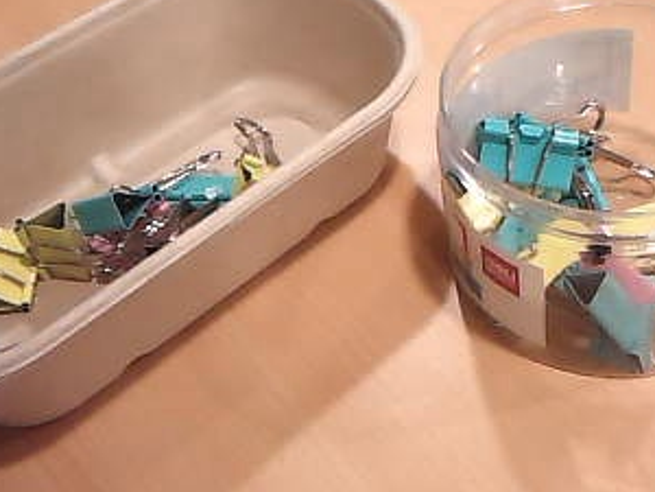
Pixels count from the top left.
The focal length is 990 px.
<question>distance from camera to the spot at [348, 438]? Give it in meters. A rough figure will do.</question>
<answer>0.28</answer>
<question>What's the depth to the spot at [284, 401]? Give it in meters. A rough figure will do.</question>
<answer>0.29</answer>
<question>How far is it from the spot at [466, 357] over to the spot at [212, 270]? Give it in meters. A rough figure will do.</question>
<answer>0.08</answer>
